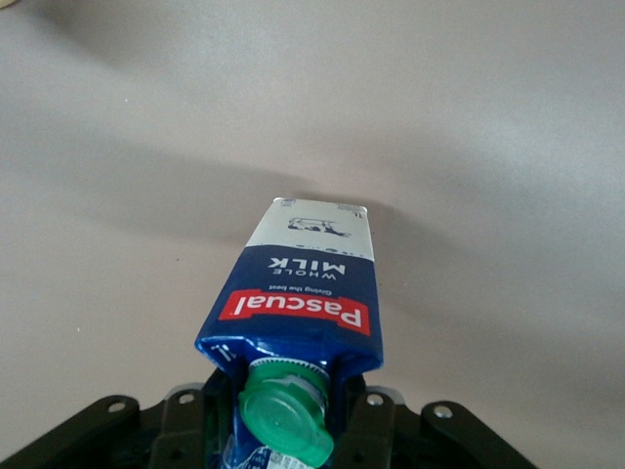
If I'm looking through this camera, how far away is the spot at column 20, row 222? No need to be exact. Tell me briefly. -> Somewhere near 39 centimetres.
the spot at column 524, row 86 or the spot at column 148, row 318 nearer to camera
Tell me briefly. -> That would be the spot at column 524, row 86.
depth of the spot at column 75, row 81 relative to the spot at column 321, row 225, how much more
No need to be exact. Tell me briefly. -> Roughly 11 centimetres.
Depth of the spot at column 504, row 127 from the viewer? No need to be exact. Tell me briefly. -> Maybe 35 centimetres.
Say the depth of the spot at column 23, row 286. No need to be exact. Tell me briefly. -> Close to 41 centimetres.
